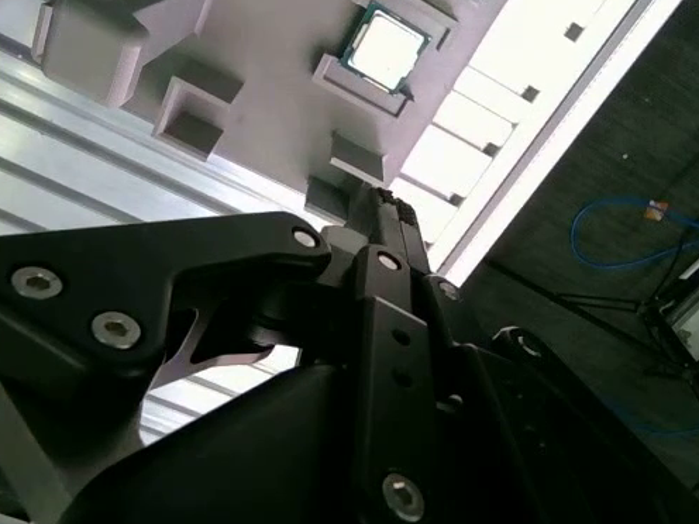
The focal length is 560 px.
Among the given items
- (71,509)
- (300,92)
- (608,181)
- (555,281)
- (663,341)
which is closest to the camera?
(71,509)

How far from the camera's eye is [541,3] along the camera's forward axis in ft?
1.003

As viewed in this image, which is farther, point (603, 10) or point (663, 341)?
point (663, 341)

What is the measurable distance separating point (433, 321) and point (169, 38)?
0.696 ft

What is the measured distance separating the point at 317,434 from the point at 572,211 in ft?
4.474

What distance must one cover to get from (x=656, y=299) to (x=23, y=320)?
1.446 metres

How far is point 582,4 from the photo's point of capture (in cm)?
30.6

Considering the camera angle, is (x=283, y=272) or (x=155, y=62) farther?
(x=155, y=62)

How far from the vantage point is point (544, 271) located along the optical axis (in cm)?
141.1

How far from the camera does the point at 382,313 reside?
99mm

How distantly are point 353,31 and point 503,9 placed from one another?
8.4 centimetres

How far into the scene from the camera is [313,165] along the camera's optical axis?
35.3 centimetres

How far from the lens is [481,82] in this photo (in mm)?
329

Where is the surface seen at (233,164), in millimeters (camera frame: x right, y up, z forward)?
(-75, 64, 361)

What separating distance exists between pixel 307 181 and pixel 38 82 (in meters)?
0.175

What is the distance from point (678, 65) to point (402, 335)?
1.298 meters

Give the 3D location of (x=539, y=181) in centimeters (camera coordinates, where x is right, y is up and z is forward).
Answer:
(12.3, 5.3, 36.3)

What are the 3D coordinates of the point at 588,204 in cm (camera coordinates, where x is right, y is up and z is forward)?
(56.0, 13.4, 131.1)

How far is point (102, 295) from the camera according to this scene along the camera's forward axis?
0.078 meters

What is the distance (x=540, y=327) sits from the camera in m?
1.483

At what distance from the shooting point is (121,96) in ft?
0.635

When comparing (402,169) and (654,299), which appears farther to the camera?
(654,299)

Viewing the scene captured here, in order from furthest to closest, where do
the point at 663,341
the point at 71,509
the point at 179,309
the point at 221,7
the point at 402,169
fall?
1. the point at 663,341
2. the point at 402,169
3. the point at 221,7
4. the point at 179,309
5. the point at 71,509
